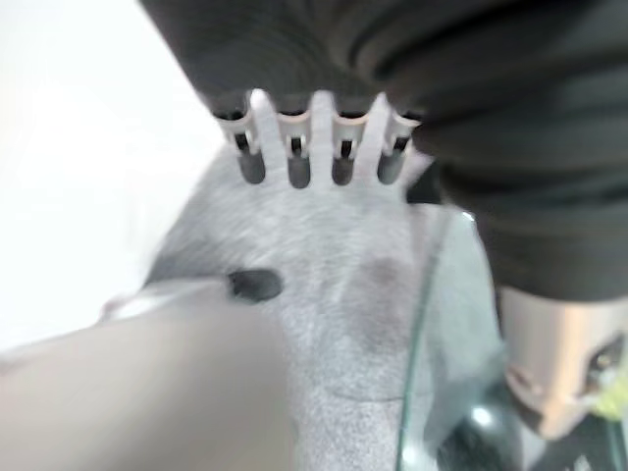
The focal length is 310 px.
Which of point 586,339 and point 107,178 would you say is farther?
point 107,178

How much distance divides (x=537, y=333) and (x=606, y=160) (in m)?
0.058

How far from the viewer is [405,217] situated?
2.512ft

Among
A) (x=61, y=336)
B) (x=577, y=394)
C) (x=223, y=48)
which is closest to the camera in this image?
(x=223, y=48)

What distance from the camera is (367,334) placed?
71.1cm

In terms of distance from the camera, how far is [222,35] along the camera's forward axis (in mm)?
64

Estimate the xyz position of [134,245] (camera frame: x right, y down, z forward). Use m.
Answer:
(-0.381, -0.015, 0.625)

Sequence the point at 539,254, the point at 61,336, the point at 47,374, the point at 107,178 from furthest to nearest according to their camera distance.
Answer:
1. the point at 107,178
2. the point at 61,336
3. the point at 47,374
4. the point at 539,254

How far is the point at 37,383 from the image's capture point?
12.8cm

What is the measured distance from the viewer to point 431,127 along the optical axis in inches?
2.58

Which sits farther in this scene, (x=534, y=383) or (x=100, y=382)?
(x=100, y=382)

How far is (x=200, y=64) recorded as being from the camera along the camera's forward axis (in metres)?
0.074

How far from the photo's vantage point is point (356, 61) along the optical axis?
6.1 cm

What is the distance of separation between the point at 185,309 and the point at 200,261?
41.7 centimetres

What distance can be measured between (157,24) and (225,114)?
1.56 inches

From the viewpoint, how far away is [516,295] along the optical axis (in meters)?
0.092

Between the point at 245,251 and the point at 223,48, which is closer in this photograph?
the point at 223,48

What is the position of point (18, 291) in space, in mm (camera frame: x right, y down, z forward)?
(-585, 75, 587)

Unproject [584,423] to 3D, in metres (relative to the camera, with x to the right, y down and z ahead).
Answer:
(0.284, 0.185, 0.332)

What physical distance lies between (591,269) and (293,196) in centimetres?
63.5

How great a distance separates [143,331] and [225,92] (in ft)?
0.537

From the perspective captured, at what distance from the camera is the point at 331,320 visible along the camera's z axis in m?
0.690

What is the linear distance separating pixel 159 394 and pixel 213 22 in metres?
0.165
